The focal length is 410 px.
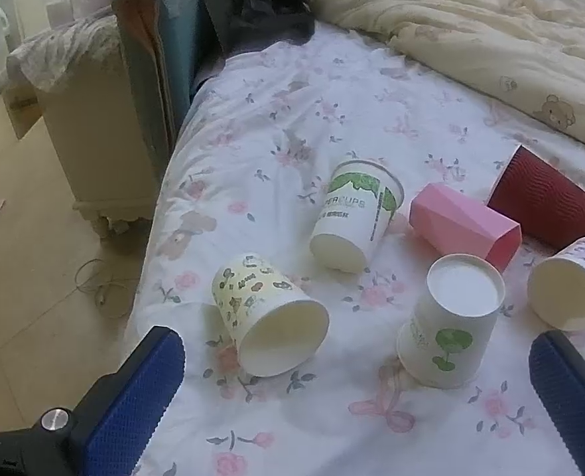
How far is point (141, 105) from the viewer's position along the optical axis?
53.8 cm

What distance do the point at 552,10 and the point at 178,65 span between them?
0.982m

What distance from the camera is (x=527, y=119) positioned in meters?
0.532

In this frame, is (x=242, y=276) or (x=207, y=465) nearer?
(x=207, y=465)

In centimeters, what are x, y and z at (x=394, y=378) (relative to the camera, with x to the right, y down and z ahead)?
(7.1, 10.3, 27.8)

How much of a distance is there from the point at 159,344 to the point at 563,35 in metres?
0.980

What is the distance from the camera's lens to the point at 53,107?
0.738m

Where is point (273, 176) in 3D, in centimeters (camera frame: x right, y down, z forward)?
(-2.1, -6.6, 44.2)

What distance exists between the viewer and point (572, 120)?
0.470 metres

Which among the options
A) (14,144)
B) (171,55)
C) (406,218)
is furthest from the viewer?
(14,144)

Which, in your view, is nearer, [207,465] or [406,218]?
[207,465]

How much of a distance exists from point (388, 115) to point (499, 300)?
14.88 inches

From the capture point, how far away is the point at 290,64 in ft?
2.152

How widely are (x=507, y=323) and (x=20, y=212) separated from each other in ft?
4.703

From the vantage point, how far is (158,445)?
227mm

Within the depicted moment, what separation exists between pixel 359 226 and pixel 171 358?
0.237 m

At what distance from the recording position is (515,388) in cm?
26.0

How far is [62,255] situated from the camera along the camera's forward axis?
103.6 centimetres

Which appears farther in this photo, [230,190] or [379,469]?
[230,190]

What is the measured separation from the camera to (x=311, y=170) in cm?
45.4

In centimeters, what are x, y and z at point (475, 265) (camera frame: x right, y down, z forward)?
(12.0, 1.9, 25.0)

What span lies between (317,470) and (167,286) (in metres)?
0.183

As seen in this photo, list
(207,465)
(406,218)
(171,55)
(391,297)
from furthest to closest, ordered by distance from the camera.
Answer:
(171,55) > (406,218) > (391,297) > (207,465)
